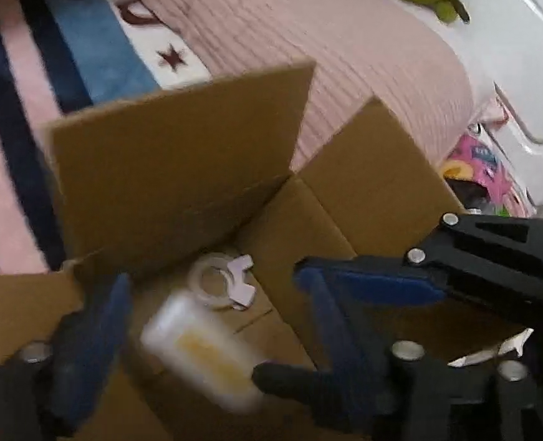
**In this picture, how far from the camera is the point at (78, 334)?**
The range from the camera to the point at (78, 334) is 81mm.

**The point at (15, 73) is how far from the camera?**
The point at (15, 73) sits 273mm from the camera.

**From where this photo was taken, how far away is the point at (415, 176)?**
The point at (415, 176) appears at a camera distance of 177mm.

**How much extra depth does the point at (283, 348) have over the point at (110, 194)?**
Subtracting the depth of the point at (110, 194) from that of the point at (283, 348) gives 149mm.

